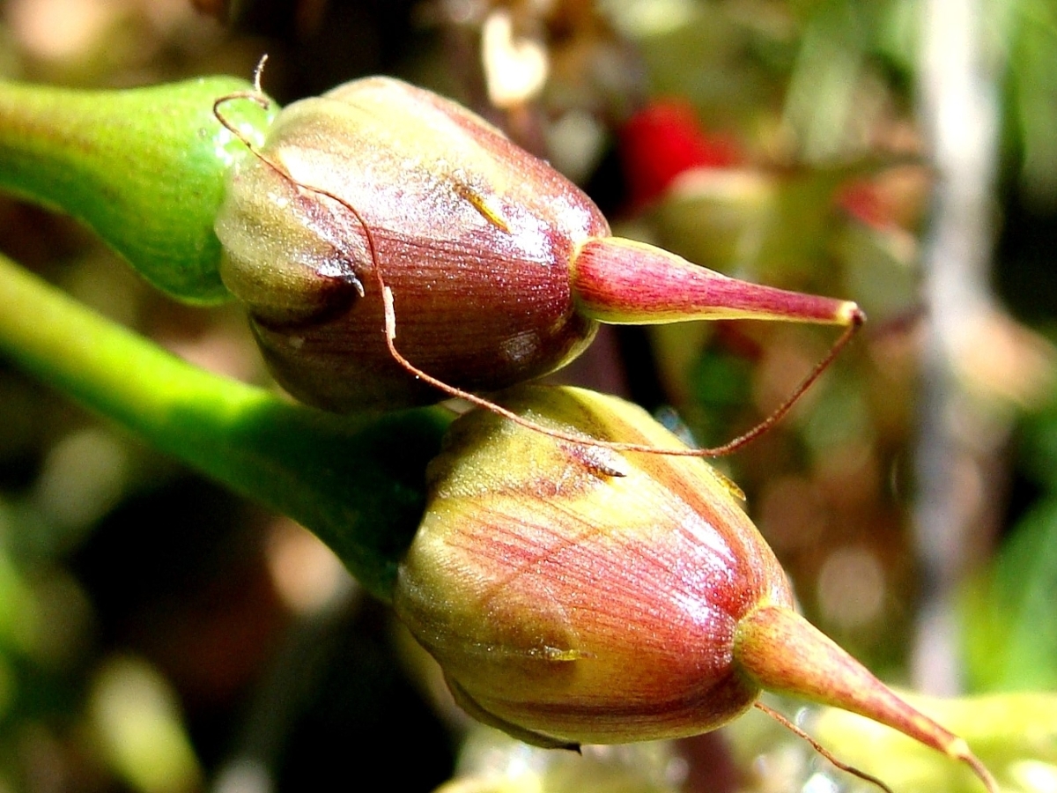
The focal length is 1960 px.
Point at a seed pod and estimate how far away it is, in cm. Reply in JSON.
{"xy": [438, 257], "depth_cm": 6.7}
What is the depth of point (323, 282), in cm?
6.7
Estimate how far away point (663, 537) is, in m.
0.065
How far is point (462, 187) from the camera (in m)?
0.068
